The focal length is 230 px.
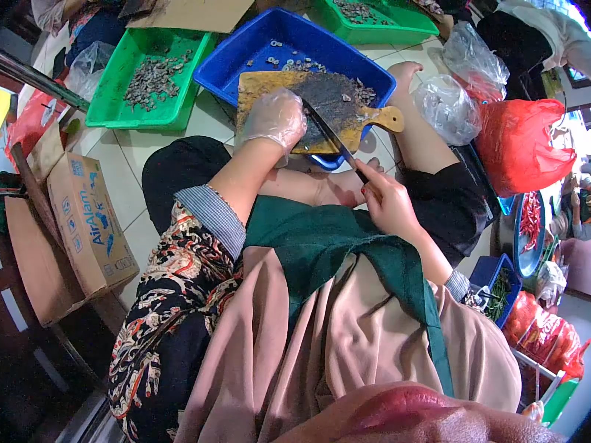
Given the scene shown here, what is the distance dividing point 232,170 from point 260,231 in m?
0.13

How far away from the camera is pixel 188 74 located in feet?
1.26

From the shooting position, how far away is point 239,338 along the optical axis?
13.8 centimetres

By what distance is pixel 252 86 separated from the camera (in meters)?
0.39

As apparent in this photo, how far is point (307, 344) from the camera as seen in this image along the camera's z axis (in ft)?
0.52

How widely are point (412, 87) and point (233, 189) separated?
2.154 ft

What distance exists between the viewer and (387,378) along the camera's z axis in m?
0.14

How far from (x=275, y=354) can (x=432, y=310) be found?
0.558 feet

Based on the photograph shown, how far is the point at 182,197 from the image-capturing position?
30.2cm

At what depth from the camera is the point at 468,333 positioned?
15.4cm

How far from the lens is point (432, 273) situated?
302mm

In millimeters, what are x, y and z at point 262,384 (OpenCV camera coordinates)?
(-21, 104, 118)

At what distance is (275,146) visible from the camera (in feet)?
1.05

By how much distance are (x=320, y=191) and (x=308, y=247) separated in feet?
0.80

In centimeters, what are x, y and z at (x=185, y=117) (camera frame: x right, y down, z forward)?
(-27.8, -26.4, 48.7)

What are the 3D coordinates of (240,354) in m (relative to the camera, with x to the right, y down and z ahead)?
(-0.036, 0.088, 0.129)

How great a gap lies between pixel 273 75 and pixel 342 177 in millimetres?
275

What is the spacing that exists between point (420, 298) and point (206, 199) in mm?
288
